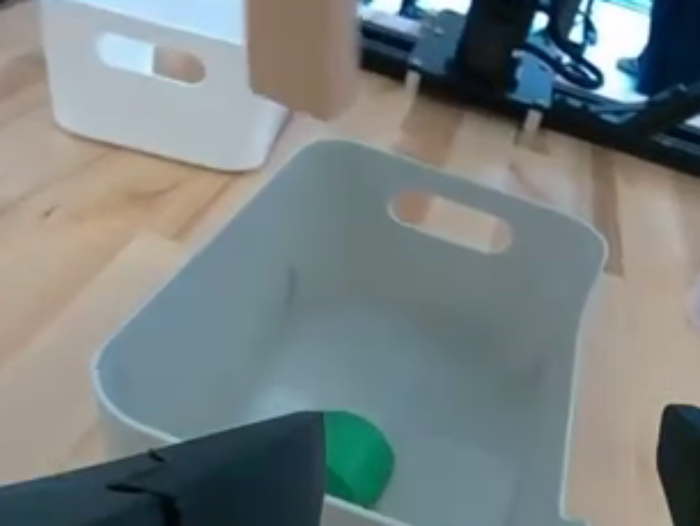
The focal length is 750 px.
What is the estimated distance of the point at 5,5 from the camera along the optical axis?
60.3cm

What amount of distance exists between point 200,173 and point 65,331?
15.9 cm

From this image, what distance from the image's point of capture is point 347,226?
358 millimetres

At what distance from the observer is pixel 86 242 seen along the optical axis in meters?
0.379

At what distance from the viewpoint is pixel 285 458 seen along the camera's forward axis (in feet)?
0.287

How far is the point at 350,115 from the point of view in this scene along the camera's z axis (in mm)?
572

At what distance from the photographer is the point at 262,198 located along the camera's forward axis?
29.6 cm

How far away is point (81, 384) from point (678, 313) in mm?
335

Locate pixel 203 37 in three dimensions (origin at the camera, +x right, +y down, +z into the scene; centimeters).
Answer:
(-7.6, -11.8, 41.1)

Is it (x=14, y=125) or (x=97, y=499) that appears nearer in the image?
(x=97, y=499)

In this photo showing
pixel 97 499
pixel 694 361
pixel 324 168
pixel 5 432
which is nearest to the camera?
pixel 97 499

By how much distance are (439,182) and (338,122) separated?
0.237 m

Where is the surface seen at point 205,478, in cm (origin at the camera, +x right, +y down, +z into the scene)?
(-1.3, 2.0, 7.0)

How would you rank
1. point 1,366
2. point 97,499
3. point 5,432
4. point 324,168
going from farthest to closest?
point 324,168, point 1,366, point 5,432, point 97,499

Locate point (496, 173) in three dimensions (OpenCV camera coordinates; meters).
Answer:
(0.110, -0.066, 0.547)

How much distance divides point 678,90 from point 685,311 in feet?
0.831

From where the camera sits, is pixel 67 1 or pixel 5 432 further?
pixel 67 1

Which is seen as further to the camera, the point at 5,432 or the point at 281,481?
the point at 5,432

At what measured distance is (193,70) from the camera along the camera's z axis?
443mm

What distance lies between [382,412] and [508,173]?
11.38 inches

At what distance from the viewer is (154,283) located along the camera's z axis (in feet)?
1.196

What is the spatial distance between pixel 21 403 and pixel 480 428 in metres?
0.184

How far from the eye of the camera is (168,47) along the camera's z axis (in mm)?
416
